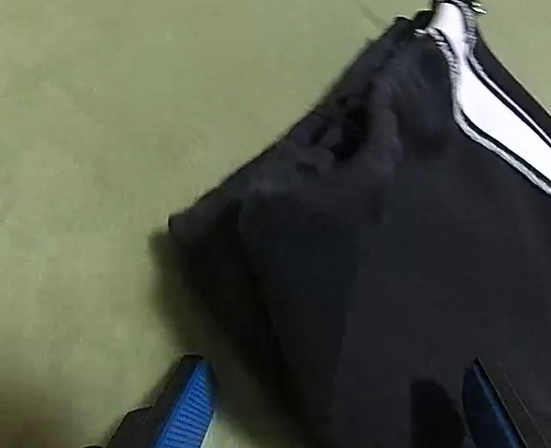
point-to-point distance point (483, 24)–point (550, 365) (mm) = 282
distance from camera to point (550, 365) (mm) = 145
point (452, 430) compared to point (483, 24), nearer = point (452, 430)
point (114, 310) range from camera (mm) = 108
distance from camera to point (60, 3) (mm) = 151
